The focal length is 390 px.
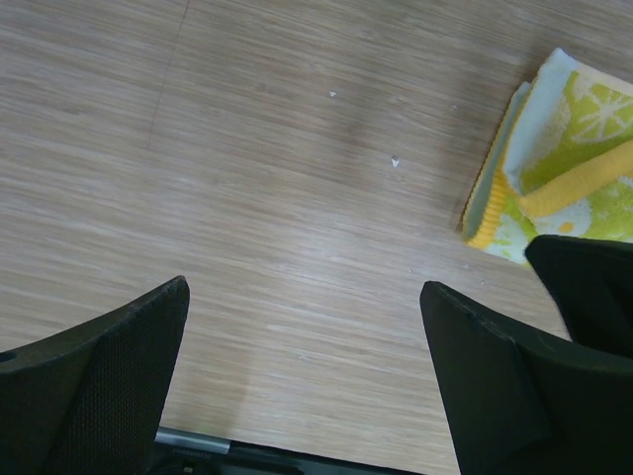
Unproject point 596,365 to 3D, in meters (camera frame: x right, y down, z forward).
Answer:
(0.046, 0.021, 0.063)

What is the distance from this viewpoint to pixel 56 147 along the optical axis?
10.25 inches

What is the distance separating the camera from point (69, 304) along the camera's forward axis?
0.968 feet

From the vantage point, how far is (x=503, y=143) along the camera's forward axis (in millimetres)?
262

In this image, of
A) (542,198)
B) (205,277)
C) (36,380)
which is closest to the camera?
(36,380)

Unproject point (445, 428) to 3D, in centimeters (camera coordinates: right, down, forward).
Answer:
(11.5, 16.9, 34.5)

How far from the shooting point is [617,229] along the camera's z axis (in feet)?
0.78

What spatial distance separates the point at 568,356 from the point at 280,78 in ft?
0.76

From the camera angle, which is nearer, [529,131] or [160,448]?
[529,131]

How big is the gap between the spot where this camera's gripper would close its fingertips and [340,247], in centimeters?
14.2

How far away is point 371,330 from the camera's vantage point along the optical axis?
31.2cm

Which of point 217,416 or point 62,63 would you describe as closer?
point 62,63

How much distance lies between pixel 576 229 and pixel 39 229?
0.36m

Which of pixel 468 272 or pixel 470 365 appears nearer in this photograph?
pixel 470 365

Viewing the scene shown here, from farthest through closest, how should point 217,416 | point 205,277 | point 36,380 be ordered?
point 217,416 → point 205,277 → point 36,380

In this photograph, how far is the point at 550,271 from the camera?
0.535 ft

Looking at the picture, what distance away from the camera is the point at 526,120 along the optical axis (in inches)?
9.80

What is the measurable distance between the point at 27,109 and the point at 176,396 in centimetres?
24.0

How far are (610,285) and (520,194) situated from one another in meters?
0.11

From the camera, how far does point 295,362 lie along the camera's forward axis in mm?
318

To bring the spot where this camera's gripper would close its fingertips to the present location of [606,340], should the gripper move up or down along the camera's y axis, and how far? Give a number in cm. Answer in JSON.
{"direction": "down", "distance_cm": 1.9}

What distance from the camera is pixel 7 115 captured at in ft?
0.83

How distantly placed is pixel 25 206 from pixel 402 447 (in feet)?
1.19

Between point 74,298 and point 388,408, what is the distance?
0.27 m

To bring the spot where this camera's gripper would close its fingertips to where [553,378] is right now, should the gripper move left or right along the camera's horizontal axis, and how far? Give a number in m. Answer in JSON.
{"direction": "right", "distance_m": 0.046}

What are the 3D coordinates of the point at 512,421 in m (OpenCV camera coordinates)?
(0.043, 0.040, 0.084)

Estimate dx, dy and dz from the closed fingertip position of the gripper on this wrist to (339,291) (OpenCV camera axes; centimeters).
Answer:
(2.1, 2.2, 15.1)
